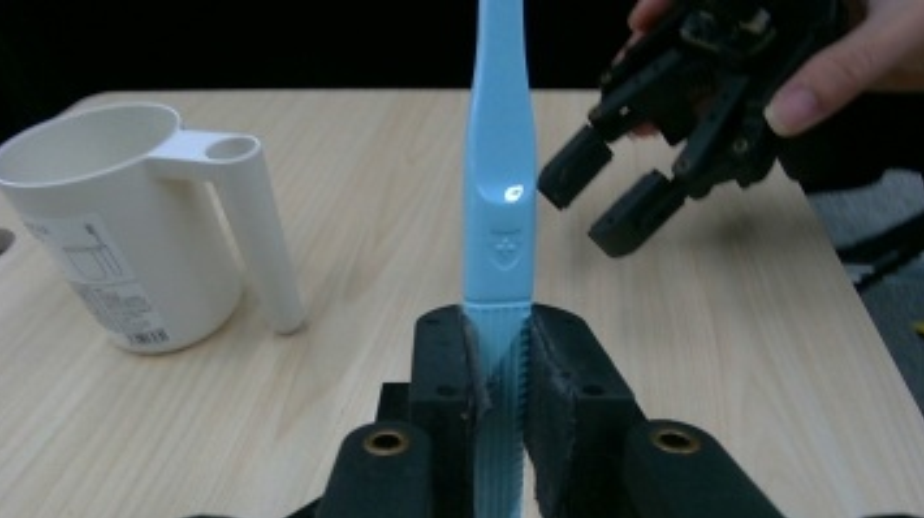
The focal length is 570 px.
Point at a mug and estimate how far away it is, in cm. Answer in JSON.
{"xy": [121, 219], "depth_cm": 21.9}
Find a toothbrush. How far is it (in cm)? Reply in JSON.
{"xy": [498, 196], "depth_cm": 7.9}
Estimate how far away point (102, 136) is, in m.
0.26
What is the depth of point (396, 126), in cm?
43.6
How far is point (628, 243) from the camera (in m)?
0.24
